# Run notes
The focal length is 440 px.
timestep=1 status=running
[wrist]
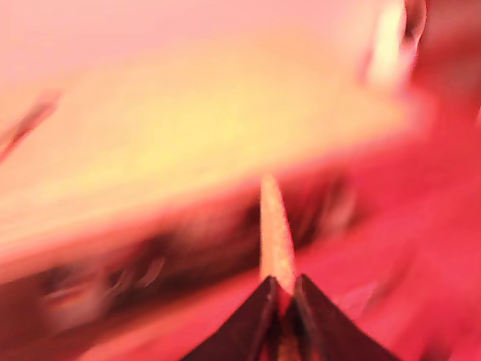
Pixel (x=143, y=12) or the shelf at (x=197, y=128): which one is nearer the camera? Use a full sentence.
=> Measured from the camera, the closer of pixel (x=143, y=12) and the shelf at (x=197, y=128) is the shelf at (x=197, y=128).
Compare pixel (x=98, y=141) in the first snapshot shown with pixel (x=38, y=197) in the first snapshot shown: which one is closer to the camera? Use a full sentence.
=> In the comparison between pixel (x=98, y=141) in the first snapshot shown and pixel (x=38, y=197) in the first snapshot shown, the closer to the camera is pixel (x=38, y=197) in the first snapshot shown.
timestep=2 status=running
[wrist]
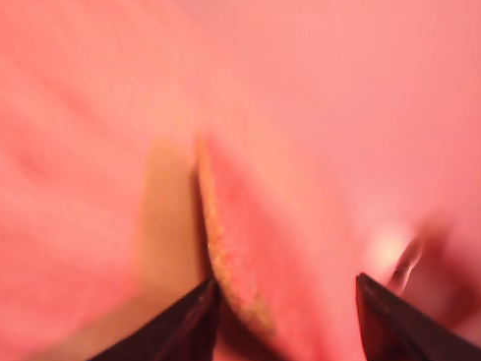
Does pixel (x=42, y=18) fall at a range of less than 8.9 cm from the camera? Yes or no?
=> no
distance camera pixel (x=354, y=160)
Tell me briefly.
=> The depth of pixel (x=354, y=160) is 55.6 cm.
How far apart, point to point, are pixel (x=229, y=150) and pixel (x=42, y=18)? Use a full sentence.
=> The segment joining pixel (x=229, y=150) and pixel (x=42, y=18) has a length of 11.3 cm.
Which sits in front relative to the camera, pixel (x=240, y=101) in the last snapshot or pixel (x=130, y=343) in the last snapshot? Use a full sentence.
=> Of pixel (x=240, y=101) in the last snapshot and pixel (x=130, y=343) in the last snapshot, nearest the camera position is pixel (x=130, y=343) in the last snapshot.
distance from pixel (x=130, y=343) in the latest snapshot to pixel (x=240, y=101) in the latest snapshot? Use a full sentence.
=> The segment joining pixel (x=130, y=343) in the latest snapshot and pixel (x=240, y=101) in the latest snapshot has a length of 26.1 cm.
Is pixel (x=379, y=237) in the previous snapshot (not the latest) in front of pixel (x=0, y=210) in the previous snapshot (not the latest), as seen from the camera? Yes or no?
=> no
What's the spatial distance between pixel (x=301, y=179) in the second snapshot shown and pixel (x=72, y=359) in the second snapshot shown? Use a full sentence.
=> The distance from pixel (x=301, y=179) in the second snapshot shown to pixel (x=72, y=359) in the second snapshot shown is 26.7 cm.
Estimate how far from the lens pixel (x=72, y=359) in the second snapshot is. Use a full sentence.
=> The camera is separated from pixel (x=72, y=359) in the second snapshot by 11.0 cm.
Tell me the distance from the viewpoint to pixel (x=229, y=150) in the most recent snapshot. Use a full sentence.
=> In camera coordinates, pixel (x=229, y=150) in the most recent snapshot has a depth of 26.0 cm.
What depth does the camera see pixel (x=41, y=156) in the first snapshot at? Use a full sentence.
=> Along the camera's viewing axis, pixel (x=41, y=156) in the first snapshot is 40.9 cm out.
